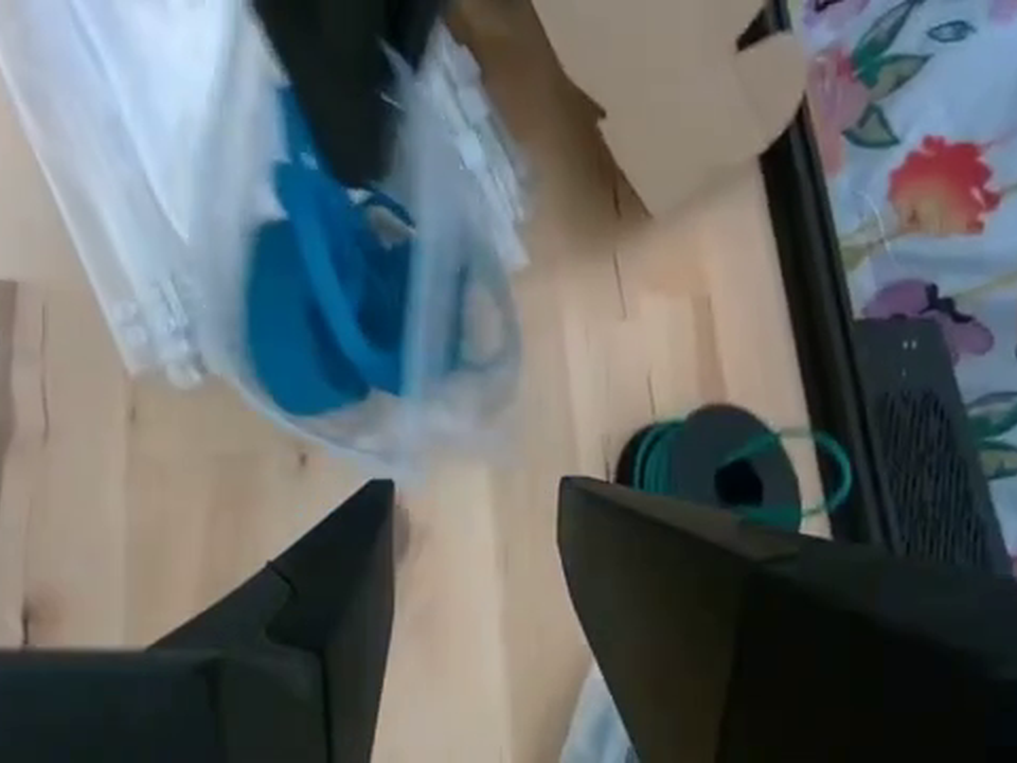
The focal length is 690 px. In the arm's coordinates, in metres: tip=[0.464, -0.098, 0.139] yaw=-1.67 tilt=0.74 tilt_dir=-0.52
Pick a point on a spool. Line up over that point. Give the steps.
Spool: at (727, 477)
Going straight down, the gripper lands at: (302, 553)
Gap right in the image ~ 0.166 m
Gap up in the image ~ 0.032 m
Image right, in the arm's axes = (cos(yaw), sin(yaw)) = (cos(-1.67), sin(-1.67)) = (-0.099, -0.995)
Image up, in the arm's axes = (-sin(yaw), cos(yaw)) = (0.995, -0.099)
Move = gap right * image right + gap up * image up = 0.166 * (-0.099, -0.995) + 0.032 * (0.995, -0.099) = (0.015, -0.168) m
New position = tip + move = (0.464, -0.098) + (0.015, -0.168) = (0.479, -0.266) m
Length of the move = sqrt(0.015**2 + (-0.168)**2) = 0.169 m
Lined up before the move (within 0.02 m)? 0.169 >= 0.02, so no
